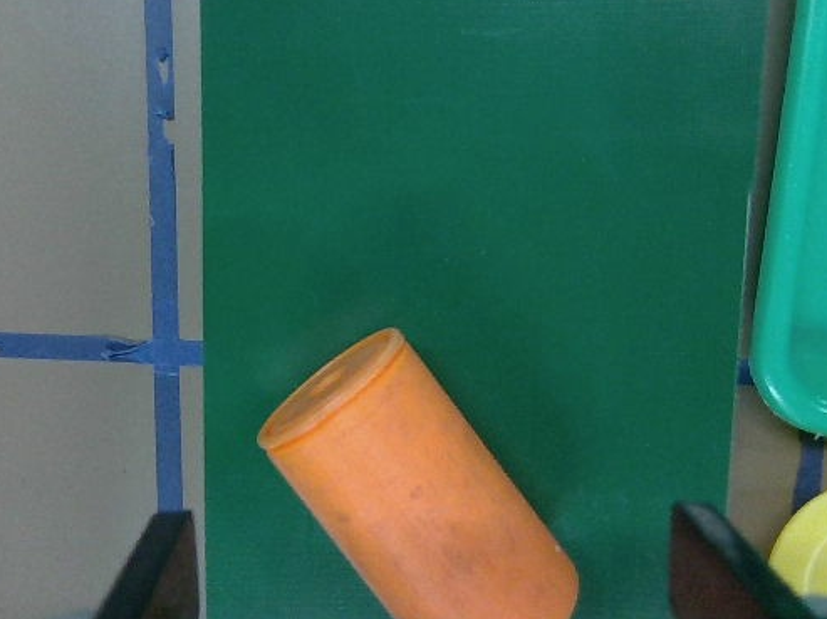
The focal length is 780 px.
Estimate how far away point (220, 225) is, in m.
0.216
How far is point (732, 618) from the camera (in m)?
0.120
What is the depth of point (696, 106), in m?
0.204
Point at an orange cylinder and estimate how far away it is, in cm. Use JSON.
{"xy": [373, 445], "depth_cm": 17.9}
